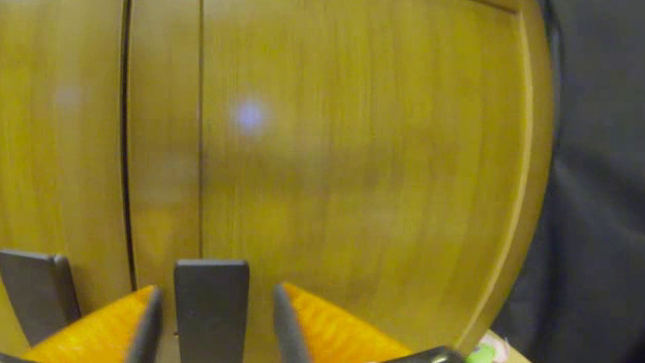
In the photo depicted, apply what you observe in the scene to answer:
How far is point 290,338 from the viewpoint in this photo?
0.352ft

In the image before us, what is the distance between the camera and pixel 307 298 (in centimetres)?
13.9

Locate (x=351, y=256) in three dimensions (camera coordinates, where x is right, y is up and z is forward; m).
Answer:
(0.017, -0.044, 0.169)

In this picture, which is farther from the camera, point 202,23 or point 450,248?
point 450,248

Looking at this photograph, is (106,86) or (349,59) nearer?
(106,86)

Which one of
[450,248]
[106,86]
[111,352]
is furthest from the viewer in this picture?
[450,248]

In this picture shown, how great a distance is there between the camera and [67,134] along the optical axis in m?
0.107

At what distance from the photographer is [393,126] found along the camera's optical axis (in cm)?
15.6

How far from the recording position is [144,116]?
116 mm

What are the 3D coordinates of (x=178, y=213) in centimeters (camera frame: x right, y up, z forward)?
(-6.1, -1.7, 13.1)

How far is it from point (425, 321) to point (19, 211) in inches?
10.11

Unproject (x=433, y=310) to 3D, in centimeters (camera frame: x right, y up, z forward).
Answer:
(8.4, -10.0, 20.8)

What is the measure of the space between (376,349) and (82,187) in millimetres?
138

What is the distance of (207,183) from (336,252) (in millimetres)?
76

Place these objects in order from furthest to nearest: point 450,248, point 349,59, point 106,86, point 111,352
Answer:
point 450,248 > point 349,59 > point 106,86 > point 111,352

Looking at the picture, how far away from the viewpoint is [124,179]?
0.122m

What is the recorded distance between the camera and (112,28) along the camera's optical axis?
10.1cm

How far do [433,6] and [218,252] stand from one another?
177mm

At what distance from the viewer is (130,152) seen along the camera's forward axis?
0.118 m

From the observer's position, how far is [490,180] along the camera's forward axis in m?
0.190

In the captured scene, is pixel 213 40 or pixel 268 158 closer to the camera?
pixel 213 40

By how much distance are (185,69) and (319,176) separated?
78 mm

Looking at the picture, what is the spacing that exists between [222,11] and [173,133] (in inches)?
2.45
